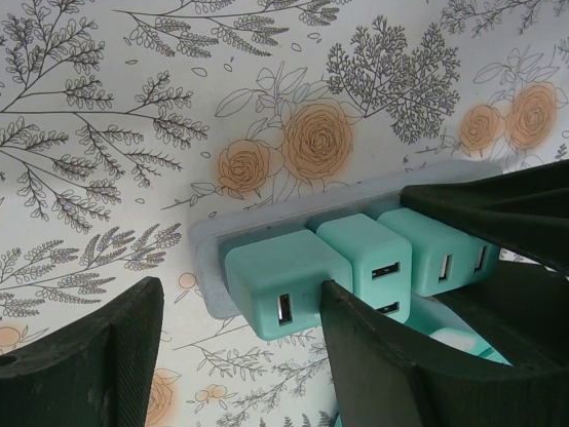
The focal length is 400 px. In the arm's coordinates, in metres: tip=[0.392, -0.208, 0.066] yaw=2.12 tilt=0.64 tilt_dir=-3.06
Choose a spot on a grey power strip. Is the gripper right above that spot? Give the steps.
Grey power strip: at (348, 200)
Going straight down, the gripper lands at: (238, 285)
Offset right in the image ≈ 0.082 m
Offset up in the image ≈ 0.014 m
Image right, in the arm's axes = (cos(yaw), sin(yaw)) = (cos(2.12), sin(2.12)) = (-0.522, 0.853)
Image up, in the arm's axes = (-sin(yaw), cos(yaw)) = (-0.853, -0.522)
Move = offset right · image right + offset up · image up = 0.082 · (-0.522, 0.853) + 0.014 · (-0.853, -0.522) = (-0.055, 0.063) m
Goal = tip + move = (0.392, -0.208) + (-0.055, 0.063) = (0.337, -0.145) m
Length of the move = √((-0.055)² + 0.063²) = 0.084 m
Lined up (within 0.02 m)? 0.084 ≥ 0.02, so no
